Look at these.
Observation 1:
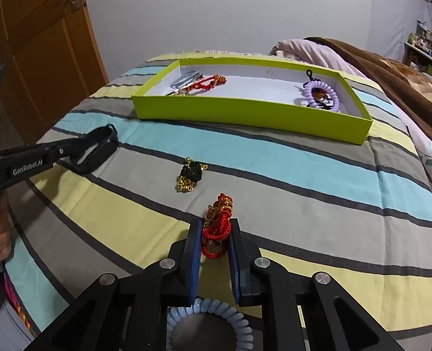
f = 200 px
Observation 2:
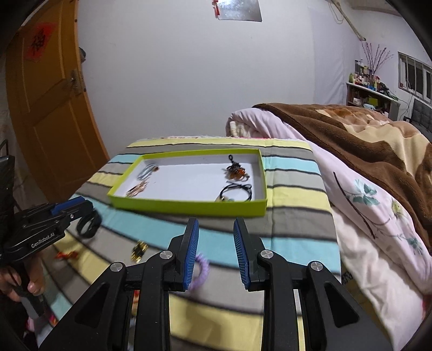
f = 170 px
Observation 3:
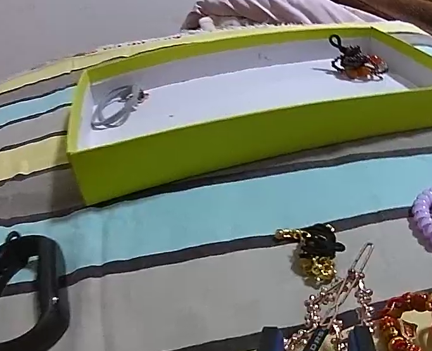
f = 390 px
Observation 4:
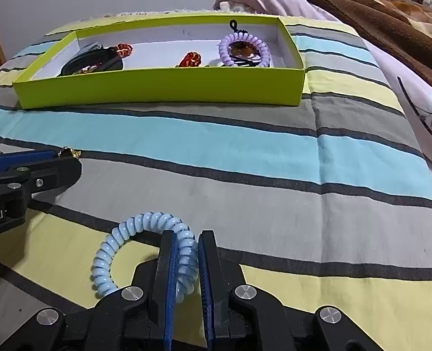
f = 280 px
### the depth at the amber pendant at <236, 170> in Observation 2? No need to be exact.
30 centimeters.

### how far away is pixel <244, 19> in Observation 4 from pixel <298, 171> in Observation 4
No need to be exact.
23 centimeters.

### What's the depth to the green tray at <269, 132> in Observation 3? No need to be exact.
22 centimeters.

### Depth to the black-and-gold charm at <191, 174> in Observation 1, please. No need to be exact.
16 centimeters.

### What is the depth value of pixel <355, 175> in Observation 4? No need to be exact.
16 centimeters.

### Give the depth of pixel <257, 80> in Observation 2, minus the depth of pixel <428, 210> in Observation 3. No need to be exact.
105 centimeters.

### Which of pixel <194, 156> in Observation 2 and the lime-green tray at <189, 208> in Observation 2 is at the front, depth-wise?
The lime-green tray at <189, 208> in Observation 2.

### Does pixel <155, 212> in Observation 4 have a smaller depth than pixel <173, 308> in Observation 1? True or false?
False.

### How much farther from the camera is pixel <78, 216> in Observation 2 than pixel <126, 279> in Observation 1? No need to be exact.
9 centimeters.

